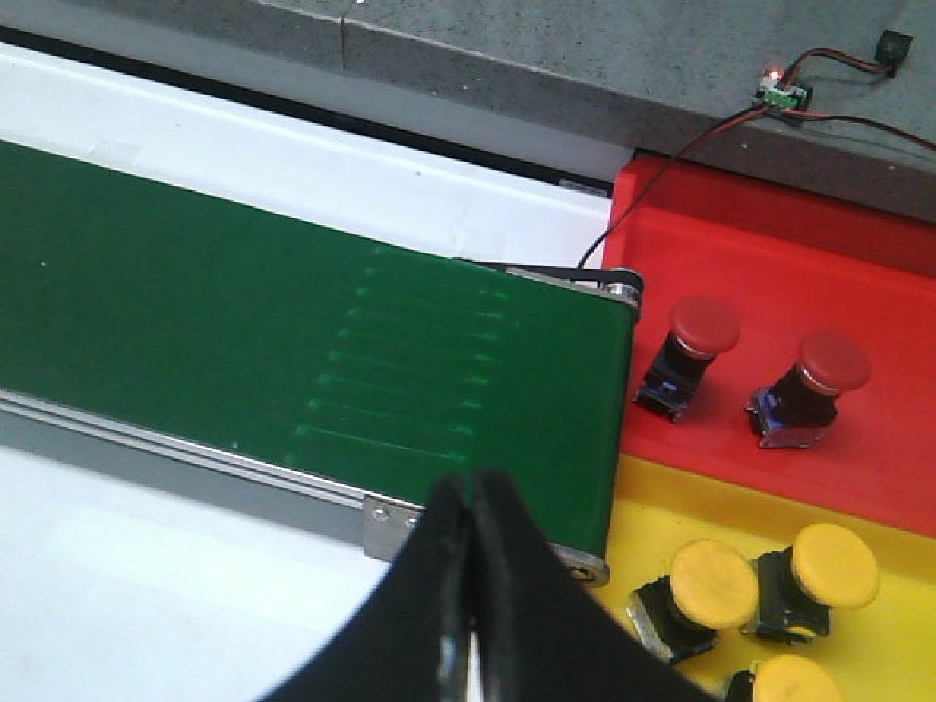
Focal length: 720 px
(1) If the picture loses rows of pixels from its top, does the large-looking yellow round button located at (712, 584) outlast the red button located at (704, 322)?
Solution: yes
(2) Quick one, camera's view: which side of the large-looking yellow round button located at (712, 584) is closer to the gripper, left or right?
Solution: left
